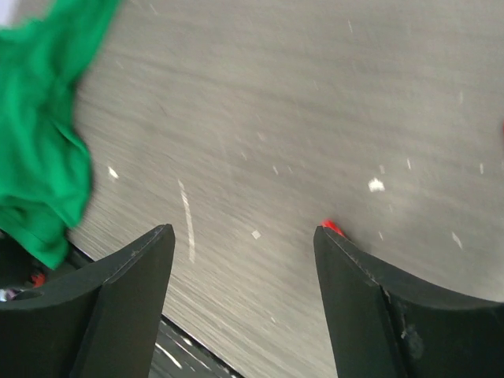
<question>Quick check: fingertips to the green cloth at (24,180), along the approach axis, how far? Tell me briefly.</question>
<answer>Around 16.8cm forward.</answer>
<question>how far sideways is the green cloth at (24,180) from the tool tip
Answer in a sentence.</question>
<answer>It comes to 24.4cm left.</answer>
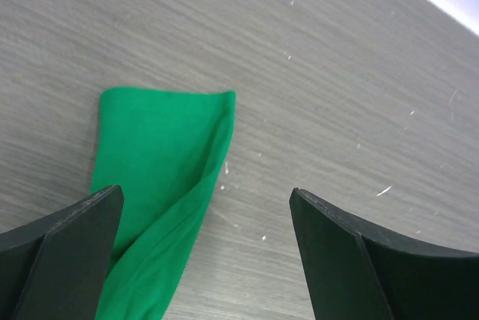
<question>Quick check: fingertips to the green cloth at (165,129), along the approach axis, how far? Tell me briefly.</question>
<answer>Around 7.6cm forward.</answer>
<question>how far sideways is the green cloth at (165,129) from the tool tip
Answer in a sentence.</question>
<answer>It comes to 3.1cm left.</answer>
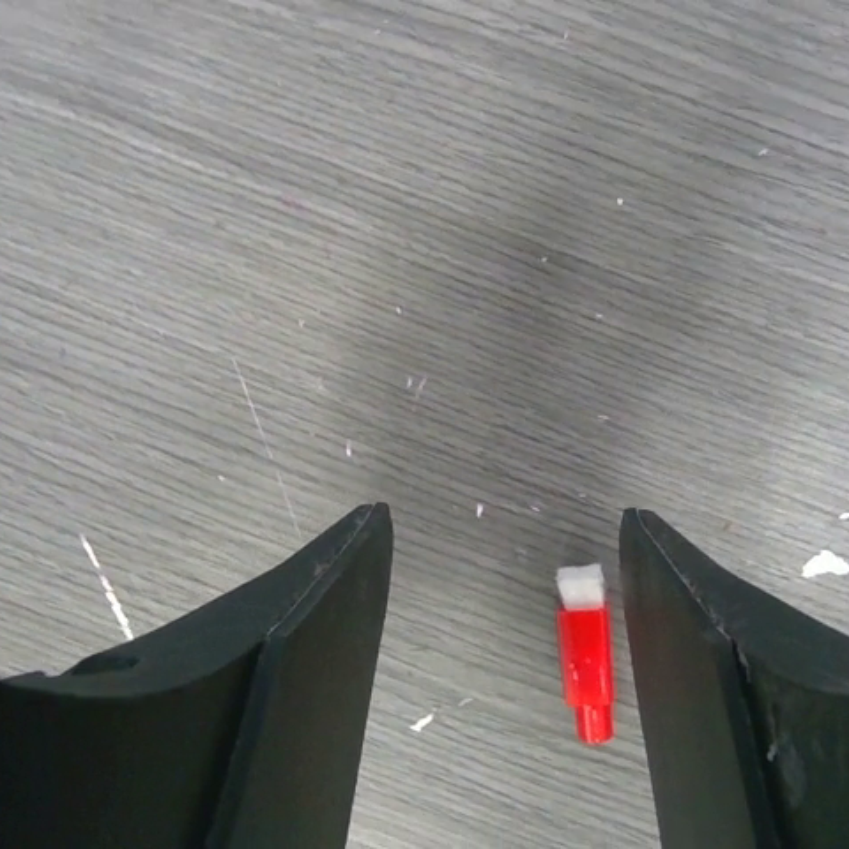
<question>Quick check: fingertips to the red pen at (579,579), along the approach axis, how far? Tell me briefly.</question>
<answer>Around 0.5cm forward.</answer>
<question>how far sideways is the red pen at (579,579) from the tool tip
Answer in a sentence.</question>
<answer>It comes to 1.7cm right.</answer>
